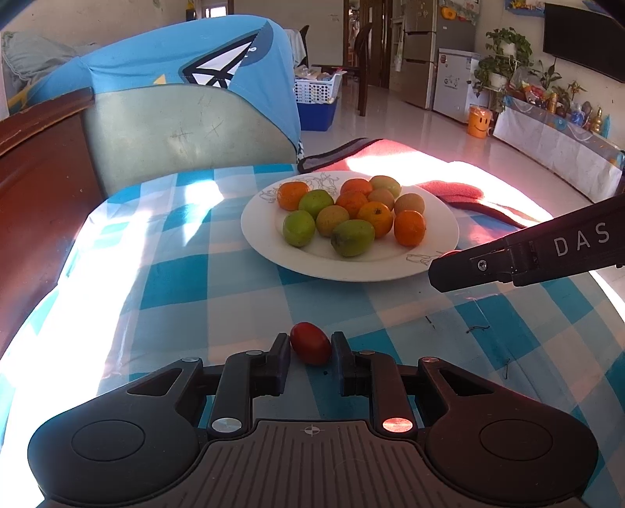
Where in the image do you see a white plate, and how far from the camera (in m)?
[266,250], 0.224 m

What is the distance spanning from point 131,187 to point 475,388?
450 millimetres

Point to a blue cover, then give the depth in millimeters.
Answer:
(156,55), 266 millimeters

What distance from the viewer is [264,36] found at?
0.957 feet

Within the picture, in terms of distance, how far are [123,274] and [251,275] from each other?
0.127m

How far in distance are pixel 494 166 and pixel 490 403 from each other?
6.304ft

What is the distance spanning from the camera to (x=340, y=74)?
149.7cm

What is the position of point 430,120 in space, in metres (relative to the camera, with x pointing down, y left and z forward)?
(-1.349, -1.060, 2.245)

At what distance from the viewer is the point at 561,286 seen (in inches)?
8.32

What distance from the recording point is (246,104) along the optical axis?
13.70 inches

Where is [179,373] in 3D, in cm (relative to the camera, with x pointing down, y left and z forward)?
(3.5, 4.5, 8.6)

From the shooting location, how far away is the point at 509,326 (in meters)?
0.180

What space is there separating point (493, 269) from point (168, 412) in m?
0.134

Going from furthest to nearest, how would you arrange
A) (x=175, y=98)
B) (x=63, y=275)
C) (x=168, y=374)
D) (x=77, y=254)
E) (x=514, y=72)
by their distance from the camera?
(x=514, y=72)
(x=175, y=98)
(x=77, y=254)
(x=63, y=275)
(x=168, y=374)

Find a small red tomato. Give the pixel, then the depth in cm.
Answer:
(311,344), 14.5 cm

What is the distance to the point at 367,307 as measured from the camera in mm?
197

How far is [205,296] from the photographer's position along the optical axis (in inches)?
8.10

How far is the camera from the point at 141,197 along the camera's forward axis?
0.347 metres

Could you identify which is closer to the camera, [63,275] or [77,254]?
[63,275]

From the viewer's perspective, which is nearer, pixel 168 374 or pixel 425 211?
pixel 168 374
